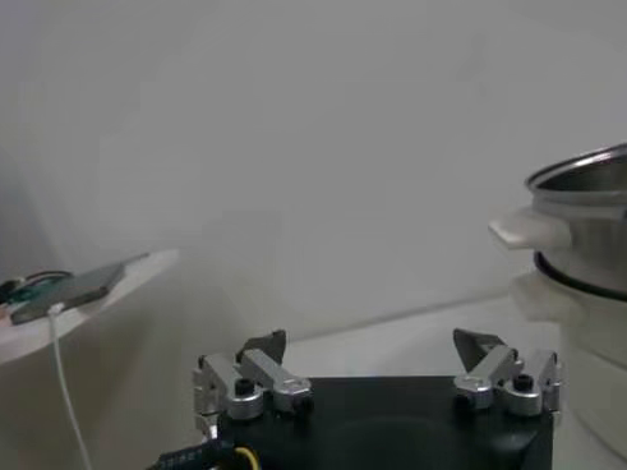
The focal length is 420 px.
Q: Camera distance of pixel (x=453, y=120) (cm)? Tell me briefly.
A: I'd estimate 63.1 centimetres.
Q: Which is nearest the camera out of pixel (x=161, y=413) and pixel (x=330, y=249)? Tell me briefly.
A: Pixel (x=330, y=249), by the look of it.
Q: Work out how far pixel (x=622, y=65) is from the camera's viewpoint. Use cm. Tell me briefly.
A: Somewhere near 57.8 centimetres.
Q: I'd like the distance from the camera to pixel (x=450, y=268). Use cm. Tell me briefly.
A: About 67.6 centimetres.
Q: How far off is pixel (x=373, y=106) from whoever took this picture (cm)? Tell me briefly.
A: It's about 64.6 centimetres away.
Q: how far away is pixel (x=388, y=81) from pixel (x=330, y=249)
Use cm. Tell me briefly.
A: They're about 28.1 centimetres apart.
